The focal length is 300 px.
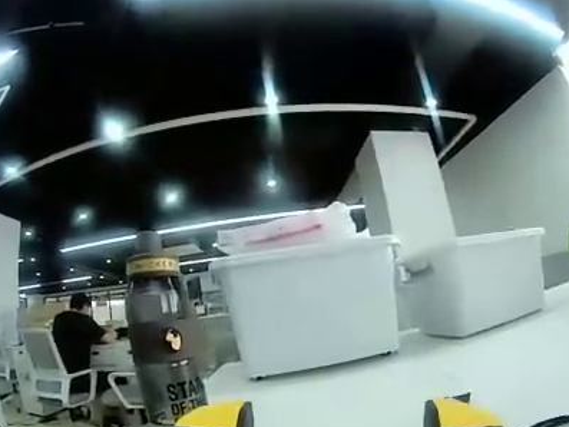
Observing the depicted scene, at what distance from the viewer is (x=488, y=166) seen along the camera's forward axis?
305.4 centimetres

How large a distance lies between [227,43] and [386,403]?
2.596m

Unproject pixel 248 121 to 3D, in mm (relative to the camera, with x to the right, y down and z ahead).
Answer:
(-421, -1028, 3255)

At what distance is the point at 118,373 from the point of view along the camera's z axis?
5.454ft

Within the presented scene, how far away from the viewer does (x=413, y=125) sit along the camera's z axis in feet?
11.208

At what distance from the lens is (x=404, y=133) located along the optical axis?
3.084 m

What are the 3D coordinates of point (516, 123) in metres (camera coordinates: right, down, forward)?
(2.401, -1.083, 2.447)

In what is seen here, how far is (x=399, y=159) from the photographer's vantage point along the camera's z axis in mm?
2966

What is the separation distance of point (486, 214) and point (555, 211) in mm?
1137

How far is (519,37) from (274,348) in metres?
3.085

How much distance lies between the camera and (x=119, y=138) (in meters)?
2.670

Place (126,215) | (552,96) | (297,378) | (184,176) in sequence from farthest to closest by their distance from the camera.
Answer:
(126,215) → (184,176) → (552,96) → (297,378)

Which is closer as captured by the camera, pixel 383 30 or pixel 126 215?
pixel 383 30

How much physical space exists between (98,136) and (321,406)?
3.345 meters

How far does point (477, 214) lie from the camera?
3.295 meters

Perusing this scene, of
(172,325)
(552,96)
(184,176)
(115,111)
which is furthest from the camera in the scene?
(184,176)

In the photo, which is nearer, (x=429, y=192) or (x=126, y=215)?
(x=429, y=192)

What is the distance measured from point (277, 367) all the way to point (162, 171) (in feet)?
12.177

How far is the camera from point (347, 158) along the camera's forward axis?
4151 millimetres

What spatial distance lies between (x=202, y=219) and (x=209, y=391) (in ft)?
15.709

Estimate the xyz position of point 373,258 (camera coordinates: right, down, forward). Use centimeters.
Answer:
(19.1, 9.6, 62.8)

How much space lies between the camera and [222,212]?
16.817 feet

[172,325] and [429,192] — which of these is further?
[429,192]
